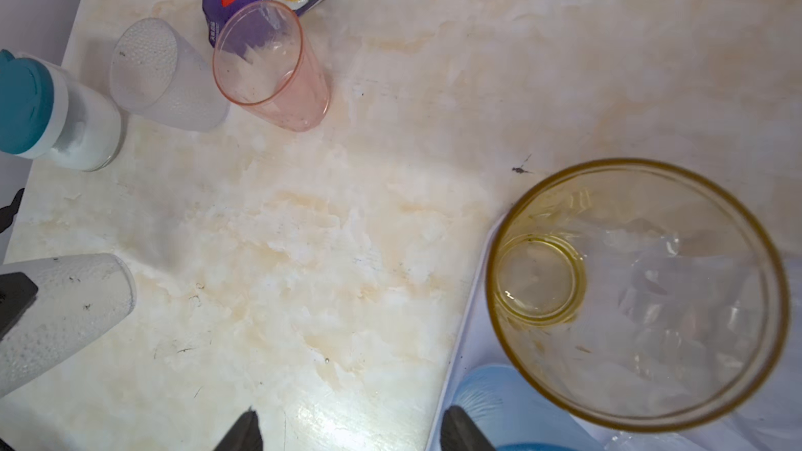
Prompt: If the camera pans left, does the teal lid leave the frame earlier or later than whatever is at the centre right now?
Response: Later

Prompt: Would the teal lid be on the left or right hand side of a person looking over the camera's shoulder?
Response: Left

